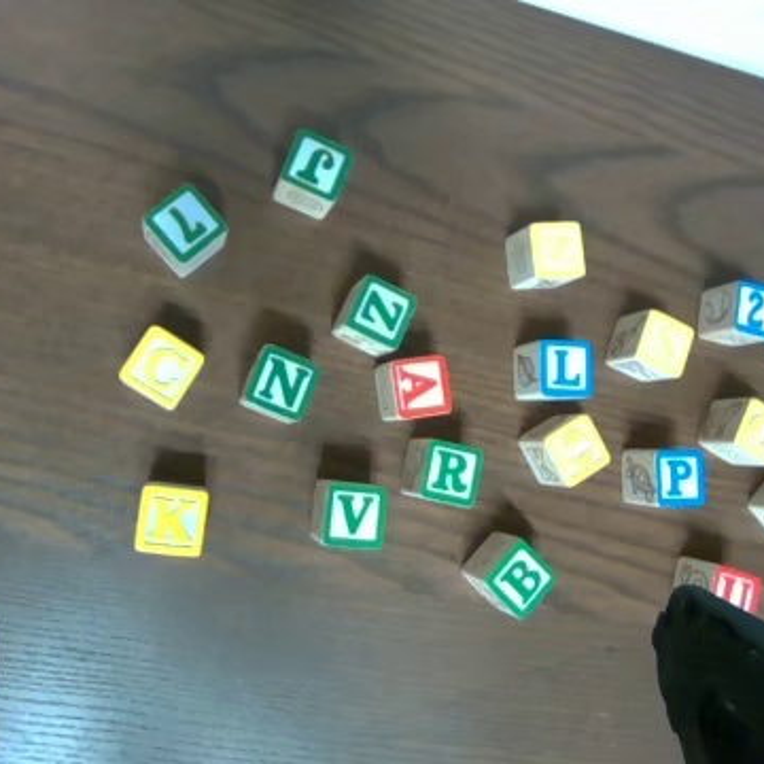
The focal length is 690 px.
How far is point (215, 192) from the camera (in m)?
0.363
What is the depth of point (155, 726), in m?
0.336
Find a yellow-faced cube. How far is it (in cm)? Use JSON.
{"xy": [160, 370], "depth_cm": 32.1}
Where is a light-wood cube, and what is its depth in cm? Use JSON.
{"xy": [745, 427], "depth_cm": 38.3}
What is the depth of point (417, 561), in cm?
36.9
